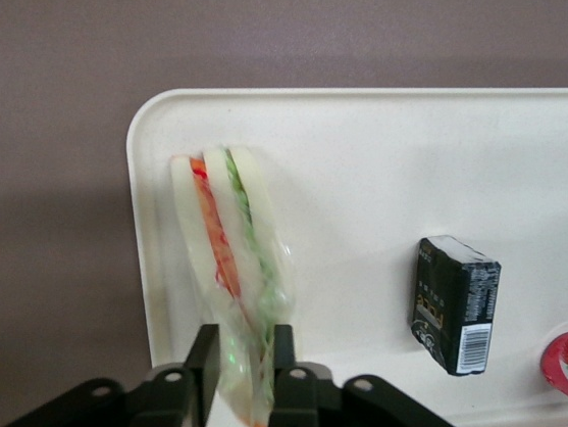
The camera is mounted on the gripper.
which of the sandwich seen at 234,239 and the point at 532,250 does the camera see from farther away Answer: That's the point at 532,250.
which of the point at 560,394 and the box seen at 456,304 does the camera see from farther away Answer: That's the point at 560,394.
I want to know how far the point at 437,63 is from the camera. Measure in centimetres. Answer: 24.4 centimetres, roughly.
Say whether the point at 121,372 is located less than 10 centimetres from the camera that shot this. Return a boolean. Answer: False
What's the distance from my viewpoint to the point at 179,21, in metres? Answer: About 0.224 metres from the camera.
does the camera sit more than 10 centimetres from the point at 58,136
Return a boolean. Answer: True
